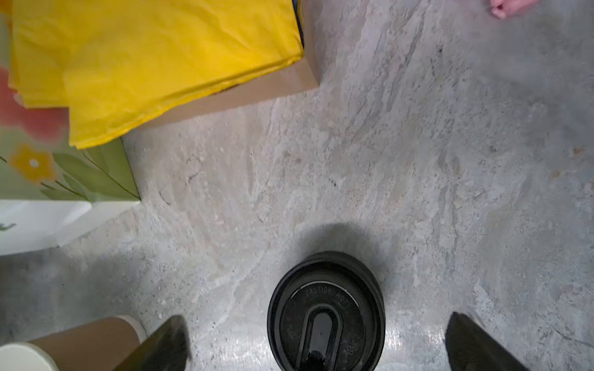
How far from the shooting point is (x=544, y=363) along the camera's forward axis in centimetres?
22.0

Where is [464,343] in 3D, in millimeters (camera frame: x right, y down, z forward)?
(49, 43, 82)

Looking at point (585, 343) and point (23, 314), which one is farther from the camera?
point (23, 314)

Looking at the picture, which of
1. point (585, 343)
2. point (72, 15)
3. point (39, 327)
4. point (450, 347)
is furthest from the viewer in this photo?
point (39, 327)

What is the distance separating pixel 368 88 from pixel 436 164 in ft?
0.295

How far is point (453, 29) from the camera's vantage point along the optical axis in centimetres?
24.7

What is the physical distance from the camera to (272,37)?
0.837 feet

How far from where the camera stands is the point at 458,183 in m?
0.241

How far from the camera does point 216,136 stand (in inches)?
11.81

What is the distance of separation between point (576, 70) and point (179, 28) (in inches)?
13.61

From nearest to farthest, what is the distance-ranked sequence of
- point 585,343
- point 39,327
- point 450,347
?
point 450,347, point 585,343, point 39,327

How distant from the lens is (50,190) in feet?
0.757

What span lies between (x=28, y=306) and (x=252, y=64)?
35.5 cm

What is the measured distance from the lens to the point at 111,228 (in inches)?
12.81

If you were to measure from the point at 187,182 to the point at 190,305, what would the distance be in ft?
0.376

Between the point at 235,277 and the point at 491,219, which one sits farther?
the point at 235,277

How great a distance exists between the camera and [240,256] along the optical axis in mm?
287

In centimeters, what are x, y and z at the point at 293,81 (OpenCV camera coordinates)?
(-0.2, -8.8, 25.1)

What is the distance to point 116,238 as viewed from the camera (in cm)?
32.3

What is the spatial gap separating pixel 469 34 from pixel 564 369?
0.270 m

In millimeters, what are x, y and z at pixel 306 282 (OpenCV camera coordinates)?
(9, 67, 218)

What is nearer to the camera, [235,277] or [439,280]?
[439,280]

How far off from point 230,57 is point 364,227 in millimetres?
188
